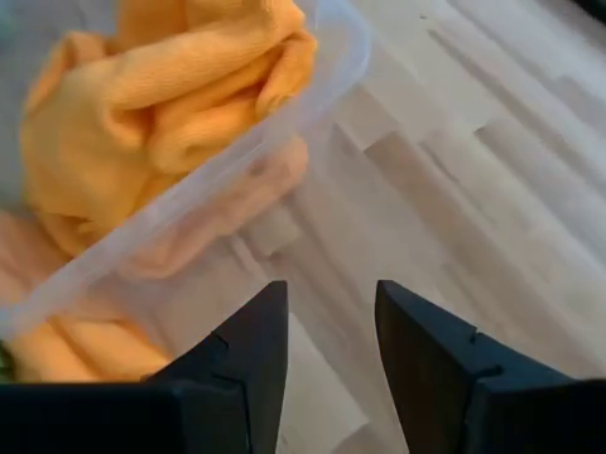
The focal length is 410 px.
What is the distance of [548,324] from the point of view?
31.4 cm

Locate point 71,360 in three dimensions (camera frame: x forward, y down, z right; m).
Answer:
(0.246, 0.081, -0.141)

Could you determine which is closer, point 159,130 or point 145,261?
point 159,130

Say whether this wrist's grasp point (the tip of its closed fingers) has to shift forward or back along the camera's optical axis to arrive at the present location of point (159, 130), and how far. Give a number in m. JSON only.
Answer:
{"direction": "forward", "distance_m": 0.109}

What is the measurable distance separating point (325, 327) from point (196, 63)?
0.208 m

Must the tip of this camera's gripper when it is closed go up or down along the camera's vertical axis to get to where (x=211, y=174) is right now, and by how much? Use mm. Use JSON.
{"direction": "up", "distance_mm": 44}

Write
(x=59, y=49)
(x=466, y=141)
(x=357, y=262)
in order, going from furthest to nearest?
(x=466, y=141) > (x=357, y=262) > (x=59, y=49)

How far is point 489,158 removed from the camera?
0.362m

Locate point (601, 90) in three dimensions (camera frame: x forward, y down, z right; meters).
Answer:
(0.381, -0.128, 0.278)

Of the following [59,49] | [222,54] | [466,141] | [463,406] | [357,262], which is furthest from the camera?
[466,141]

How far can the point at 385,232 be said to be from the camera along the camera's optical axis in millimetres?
342

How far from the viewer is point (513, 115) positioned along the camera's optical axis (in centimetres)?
37.5

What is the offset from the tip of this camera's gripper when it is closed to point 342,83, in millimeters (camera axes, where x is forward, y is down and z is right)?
(104, -93, 11)

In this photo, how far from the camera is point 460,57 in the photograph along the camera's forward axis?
397 mm

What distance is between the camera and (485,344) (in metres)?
0.071

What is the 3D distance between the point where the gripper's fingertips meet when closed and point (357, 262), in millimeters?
228

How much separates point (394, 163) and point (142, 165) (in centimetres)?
21.8

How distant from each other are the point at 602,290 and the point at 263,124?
0.298m

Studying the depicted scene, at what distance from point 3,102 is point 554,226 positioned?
0.520m

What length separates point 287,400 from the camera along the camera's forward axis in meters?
0.302

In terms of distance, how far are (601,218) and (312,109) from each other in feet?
0.925

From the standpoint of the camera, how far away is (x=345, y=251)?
33.8 centimetres

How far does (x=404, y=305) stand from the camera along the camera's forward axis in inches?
3.47

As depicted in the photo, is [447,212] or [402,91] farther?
[402,91]

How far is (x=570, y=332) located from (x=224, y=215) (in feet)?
0.902

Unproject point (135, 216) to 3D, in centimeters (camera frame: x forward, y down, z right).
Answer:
(19.7, -0.5, -8.1)

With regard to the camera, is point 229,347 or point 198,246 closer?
point 229,347
